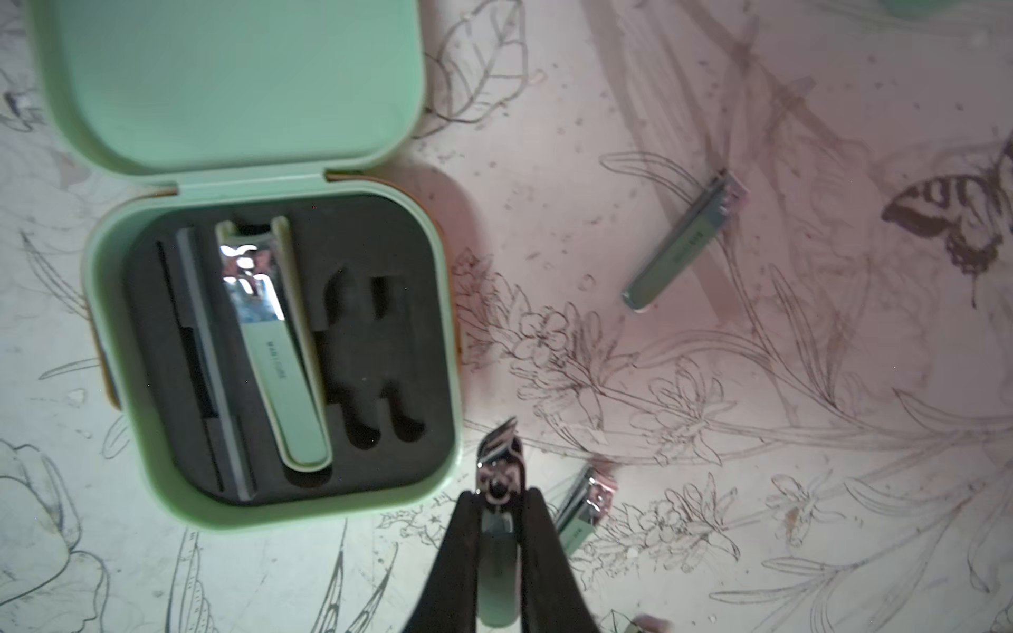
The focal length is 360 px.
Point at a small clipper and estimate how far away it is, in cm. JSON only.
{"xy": [258, 262], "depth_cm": 11.0}
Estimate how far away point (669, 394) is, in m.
0.15
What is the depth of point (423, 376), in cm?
12.8
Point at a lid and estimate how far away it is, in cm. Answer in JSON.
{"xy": [184, 88], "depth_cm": 11.5}
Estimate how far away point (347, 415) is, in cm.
13.1
